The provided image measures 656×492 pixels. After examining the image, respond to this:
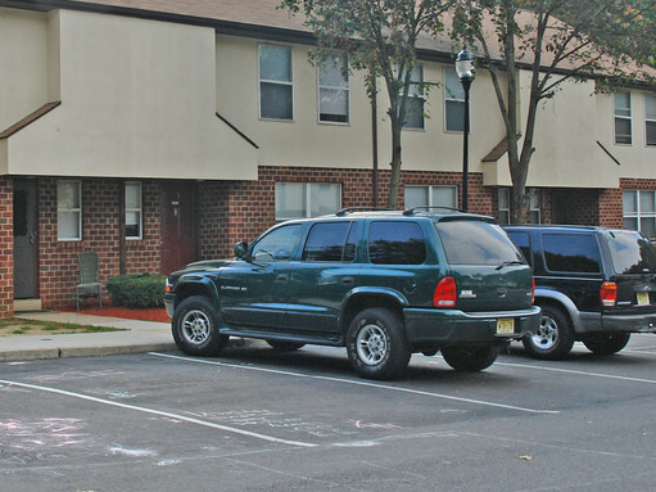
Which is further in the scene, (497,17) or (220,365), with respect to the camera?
(497,17)

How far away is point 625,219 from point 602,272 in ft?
62.3

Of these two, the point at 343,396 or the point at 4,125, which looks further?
the point at 4,125

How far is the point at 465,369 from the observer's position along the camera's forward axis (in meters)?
13.8

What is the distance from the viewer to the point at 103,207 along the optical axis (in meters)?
21.9

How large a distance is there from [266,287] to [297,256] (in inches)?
22.3

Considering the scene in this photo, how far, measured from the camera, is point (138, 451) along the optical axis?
8.56 m

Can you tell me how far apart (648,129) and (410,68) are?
48.2 ft

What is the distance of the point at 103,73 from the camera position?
67.2 feet

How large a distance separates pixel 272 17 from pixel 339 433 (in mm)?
15848

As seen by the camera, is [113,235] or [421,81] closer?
[113,235]

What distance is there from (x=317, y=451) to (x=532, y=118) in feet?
59.2

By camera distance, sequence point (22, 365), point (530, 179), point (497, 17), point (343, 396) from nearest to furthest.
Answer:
point (343, 396) < point (22, 365) < point (497, 17) < point (530, 179)

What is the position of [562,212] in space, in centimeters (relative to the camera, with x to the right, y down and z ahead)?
(671, -97, 3240)

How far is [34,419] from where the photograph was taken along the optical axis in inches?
390

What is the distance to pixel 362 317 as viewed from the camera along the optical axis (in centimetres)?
1285

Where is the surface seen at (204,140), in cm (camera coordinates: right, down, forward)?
(-241, -206, 2191)

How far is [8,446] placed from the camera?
867 cm

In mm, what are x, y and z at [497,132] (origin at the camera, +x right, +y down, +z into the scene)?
(4408, -2947, 29341)

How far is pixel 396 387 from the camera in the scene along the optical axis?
1231 centimetres

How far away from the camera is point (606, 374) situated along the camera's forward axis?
46.6 feet

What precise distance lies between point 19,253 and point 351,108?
8.27 m

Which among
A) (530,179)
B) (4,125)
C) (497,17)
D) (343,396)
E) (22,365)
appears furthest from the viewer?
(530,179)
